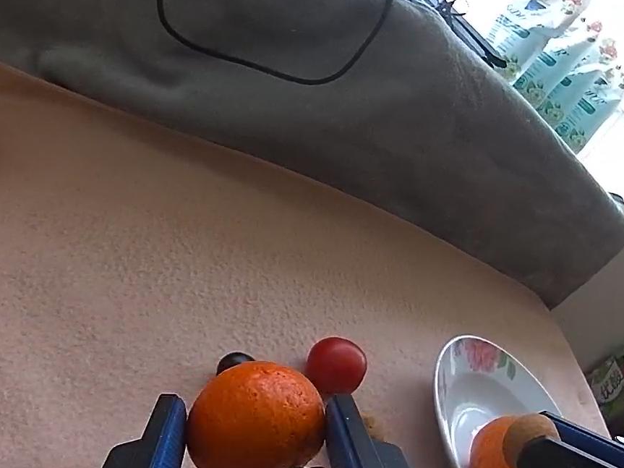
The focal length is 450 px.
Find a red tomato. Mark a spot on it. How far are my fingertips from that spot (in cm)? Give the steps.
Where the fingertips would meet: pixel (255, 407), depth ≈ 13.1 cm
Red tomato: pixel (335, 367), depth ≈ 23.4 cm
Ahead = object depth - fingertip depth = 23.4 - 13.1 = 10.3 cm
Right of the fingertips ≈ 4.2 cm
Down from the fingertips ≈ 0.6 cm
Total distance = sqrt(ahead^2 + right^2 + down^2) = sqrt(10.3^2 + 4.2^2 + 0.6^2) = 11.1 cm
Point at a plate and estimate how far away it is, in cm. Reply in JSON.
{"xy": [479, 383], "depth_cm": 30.8}
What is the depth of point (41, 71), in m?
0.285
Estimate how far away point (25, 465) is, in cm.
14.0
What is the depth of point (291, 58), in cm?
29.7
